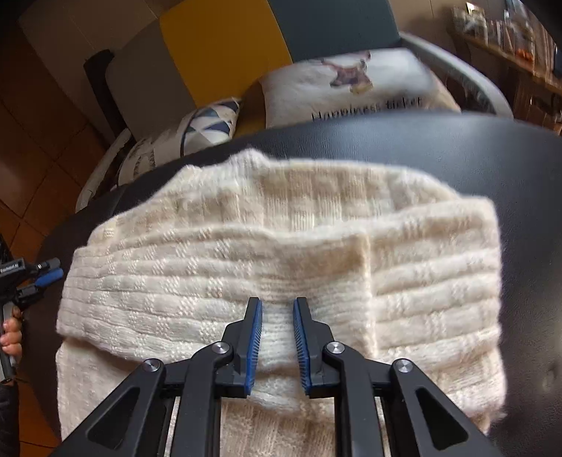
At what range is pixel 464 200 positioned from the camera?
0.119 metres

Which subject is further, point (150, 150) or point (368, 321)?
point (150, 150)

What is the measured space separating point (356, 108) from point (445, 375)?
51.3 cm

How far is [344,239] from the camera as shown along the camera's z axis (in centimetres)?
12.6

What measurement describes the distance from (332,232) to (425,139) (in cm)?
16.3

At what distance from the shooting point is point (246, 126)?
0.654m

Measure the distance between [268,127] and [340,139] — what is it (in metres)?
0.355

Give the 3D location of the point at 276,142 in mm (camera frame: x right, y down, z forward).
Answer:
(-5, -100, 252)

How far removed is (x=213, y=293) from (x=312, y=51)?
73.4 cm

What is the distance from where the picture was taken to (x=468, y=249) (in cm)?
10.3

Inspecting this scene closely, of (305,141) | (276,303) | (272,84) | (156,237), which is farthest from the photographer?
(272,84)

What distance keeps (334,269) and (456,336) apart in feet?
0.258

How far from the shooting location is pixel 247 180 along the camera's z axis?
19.3 centimetres

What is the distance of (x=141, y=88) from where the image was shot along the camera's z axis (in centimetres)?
65.8

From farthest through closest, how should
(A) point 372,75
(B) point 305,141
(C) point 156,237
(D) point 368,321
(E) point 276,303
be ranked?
(A) point 372,75
(B) point 305,141
(C) point 156,237
(E) point 276,303
(D) point 368,321

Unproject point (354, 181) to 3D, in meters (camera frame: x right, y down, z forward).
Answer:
(0.054, -0.035, 0.160)

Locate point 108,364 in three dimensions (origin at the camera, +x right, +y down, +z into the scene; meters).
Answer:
(-0.166, 0.127, 0.141)

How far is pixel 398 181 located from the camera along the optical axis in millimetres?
147

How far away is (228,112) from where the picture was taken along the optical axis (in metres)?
0.637

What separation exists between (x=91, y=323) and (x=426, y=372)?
10.37 inches

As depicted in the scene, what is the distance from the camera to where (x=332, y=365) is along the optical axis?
0.069 m

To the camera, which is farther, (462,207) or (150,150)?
(150,150)

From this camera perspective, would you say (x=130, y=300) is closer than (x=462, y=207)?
No
